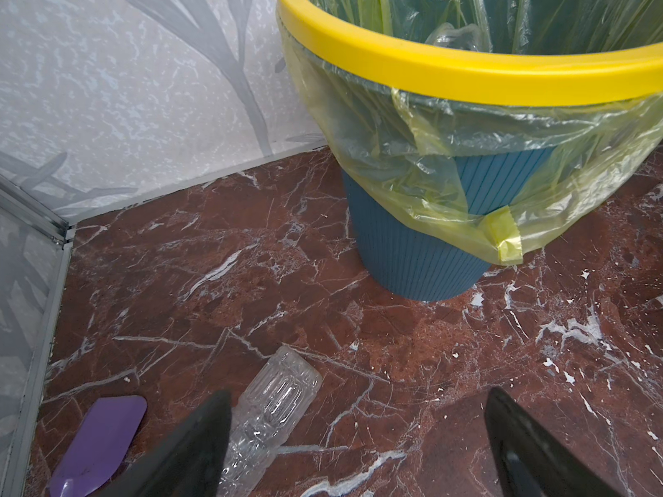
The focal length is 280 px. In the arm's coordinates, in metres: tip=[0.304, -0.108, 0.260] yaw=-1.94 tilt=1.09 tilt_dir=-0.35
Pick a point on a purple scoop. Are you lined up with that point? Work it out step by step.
Purple scoop: at (96, 447)
Where the gripper would land, going straight down: (368, 439)
Error right in the image ≈ -0.281 m
Error up in the image ≈ -0.006 m
Image right, in the arm's axes = (cos(yaw), sin(yaw)) = (cos(-1.94), sin(-1.94)) = (-0.361, -0.933)
Image up, in the arm's axes = (-sin(yaw), cos(yaw)) = (0.933, -0.361)
Move = error right × image right + error up × image up = -0.281 × (-0.361, -0.933) + (-0.006) × (0.933, -0.361) = (0.096, 0.264) m
Goal = tip + move = (0.304, -0.108) + (0.096, 0.264) = (0.400, 0.156) m
Length of the move = √(0.096² + 0.264²) = 0.281 m
Lined up (within 0.02 m)? 0.281 ≥ 0.02, so no
